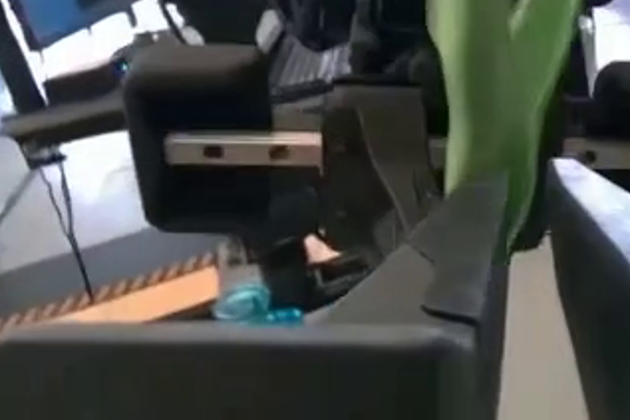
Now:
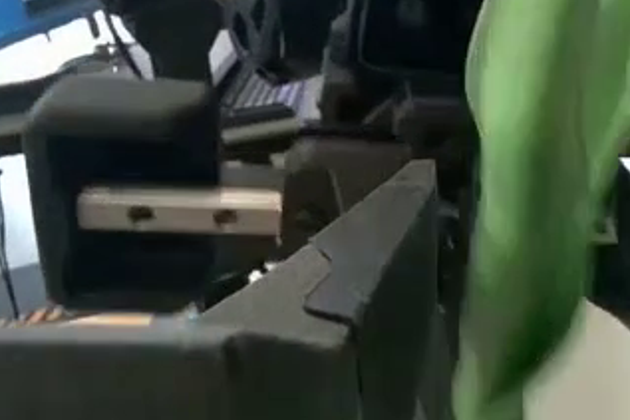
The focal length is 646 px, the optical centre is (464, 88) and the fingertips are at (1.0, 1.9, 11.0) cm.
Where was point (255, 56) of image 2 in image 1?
[298, 27]
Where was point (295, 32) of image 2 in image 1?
[332, 3]
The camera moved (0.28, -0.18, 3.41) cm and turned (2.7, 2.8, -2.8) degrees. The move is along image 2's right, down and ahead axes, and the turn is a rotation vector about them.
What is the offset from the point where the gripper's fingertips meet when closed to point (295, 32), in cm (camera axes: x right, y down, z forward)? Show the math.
Match in image 1: (332, 3)
Lens distortion: small
Corrected for the turn = (332, 3) rotated by (-2.7, -2.8, 2.8) degrees = (303, 26)
Parallax in x = 303 − 295 = 8 px, too small to triangulate
Estimated depth ≈ 26.8 cm
Right of the camera = (x − centre x) × depth ÷ focal length = (295 − 464) × 26.8 ÷ 646 = -7.0 cm
Down from the camera = (y − centre y) × depth ÷ focal length = (32 − 88) × 26.8 ÷ 646 = -2.3 cm
From the fingertips = (right, down, depth) − fingertips = (-7.0, -2.3, 26.8) − (1.0, 1.9, 11.0) = (-8.0, -4.2, 15.8) cm
Between the fingers? no
